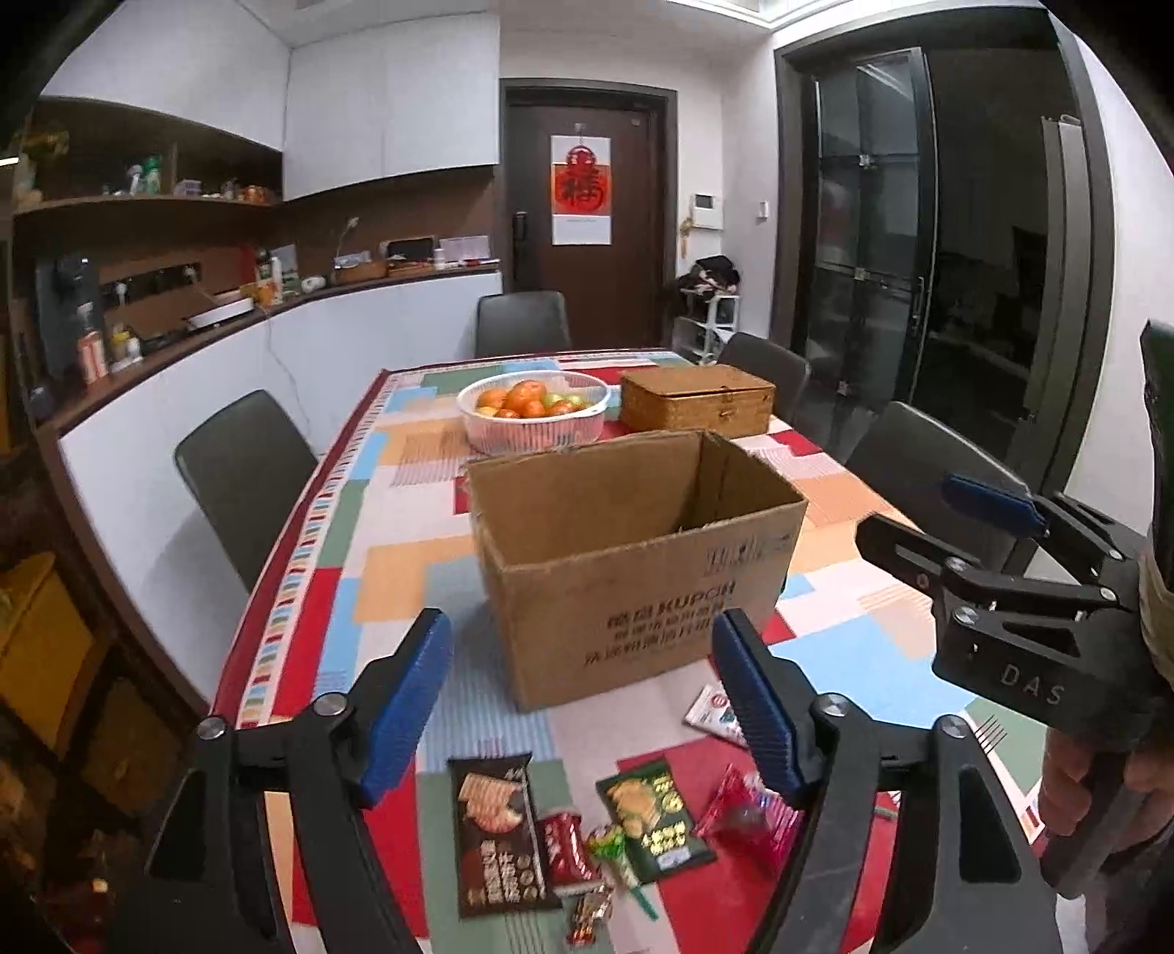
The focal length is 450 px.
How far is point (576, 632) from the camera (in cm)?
29.2
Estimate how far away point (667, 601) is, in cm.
30.6
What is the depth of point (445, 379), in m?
1.114
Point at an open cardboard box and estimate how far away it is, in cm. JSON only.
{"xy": [631, 557], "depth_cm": 27.3}
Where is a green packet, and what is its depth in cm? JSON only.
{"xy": [655, 821], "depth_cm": 24.2}
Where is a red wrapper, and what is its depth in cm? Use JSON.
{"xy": [745, 817], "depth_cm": 22.5}
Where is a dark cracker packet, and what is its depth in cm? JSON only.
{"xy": [500, 836], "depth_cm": 22.9}
